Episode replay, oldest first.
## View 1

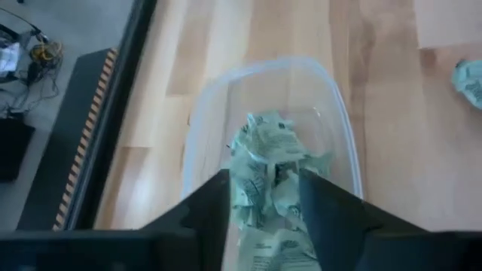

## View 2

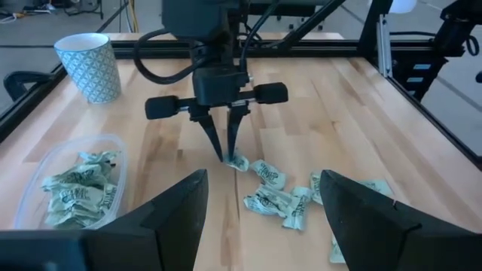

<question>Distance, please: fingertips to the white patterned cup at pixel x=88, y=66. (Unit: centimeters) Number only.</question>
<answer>41.7</answer>
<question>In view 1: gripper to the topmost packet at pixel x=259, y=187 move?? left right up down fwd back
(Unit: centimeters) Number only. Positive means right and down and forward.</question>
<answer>(0.0, 2.4, 3.3)</answer>
